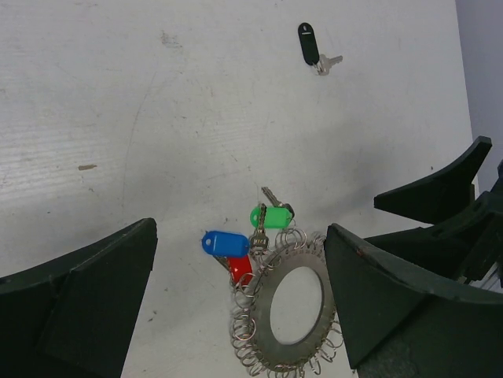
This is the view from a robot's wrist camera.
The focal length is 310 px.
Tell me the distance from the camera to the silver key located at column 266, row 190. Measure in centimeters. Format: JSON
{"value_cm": 32}
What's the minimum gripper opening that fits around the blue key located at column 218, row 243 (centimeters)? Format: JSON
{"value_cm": 2}
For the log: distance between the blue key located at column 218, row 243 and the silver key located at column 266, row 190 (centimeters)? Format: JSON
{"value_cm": 8}
